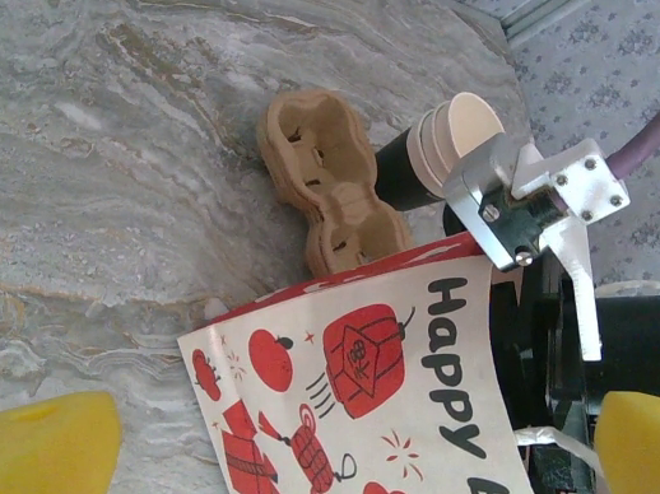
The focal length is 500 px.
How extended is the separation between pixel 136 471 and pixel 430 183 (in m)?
0.320

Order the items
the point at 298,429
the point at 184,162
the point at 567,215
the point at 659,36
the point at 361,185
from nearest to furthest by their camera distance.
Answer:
the point at 567,215 < the point at 298,429 < the point at 184,162 < the point at 361,185 < the point at 659,36

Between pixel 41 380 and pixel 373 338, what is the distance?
0.759 feet

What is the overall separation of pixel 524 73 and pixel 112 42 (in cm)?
72.9

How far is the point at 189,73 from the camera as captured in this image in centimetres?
44.4

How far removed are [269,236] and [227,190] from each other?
0.180ft

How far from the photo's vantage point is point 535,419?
0.608ft

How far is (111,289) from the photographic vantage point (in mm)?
363

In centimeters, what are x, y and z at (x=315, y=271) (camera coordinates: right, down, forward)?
(-1.2, 2.0, 42.0)

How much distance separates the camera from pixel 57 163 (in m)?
0.362

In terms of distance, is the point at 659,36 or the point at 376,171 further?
the point at 659,36

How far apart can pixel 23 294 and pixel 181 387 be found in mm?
124

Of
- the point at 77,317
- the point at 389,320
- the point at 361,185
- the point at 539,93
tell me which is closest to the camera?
the point at 389,320

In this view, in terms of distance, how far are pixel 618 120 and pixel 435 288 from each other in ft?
2.390

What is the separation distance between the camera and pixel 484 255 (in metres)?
0.187

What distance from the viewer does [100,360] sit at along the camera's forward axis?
1.142 feet

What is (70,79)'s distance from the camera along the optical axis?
1.252 feet

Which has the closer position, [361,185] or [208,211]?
[208,211]

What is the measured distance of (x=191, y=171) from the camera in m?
0.423

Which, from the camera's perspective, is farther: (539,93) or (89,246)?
(539,93)

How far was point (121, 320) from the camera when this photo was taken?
1.189 ft

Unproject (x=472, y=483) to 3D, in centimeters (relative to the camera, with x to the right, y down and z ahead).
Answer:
(5.5, 9.1, 19.3)

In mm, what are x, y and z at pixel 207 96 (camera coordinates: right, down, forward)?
(-110, -136, 449)
